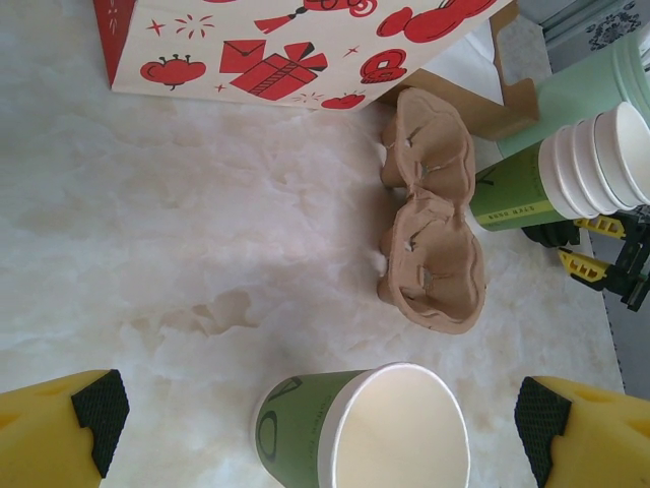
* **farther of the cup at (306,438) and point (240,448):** Point (240,448)
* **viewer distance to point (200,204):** 26.7 centimeters
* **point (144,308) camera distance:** 23.5 centimeters
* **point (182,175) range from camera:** 26.5 centimeters
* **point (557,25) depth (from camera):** 70.7 centimeters
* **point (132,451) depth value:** 21.6 centimeters
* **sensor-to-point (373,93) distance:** 33.5 centimeters
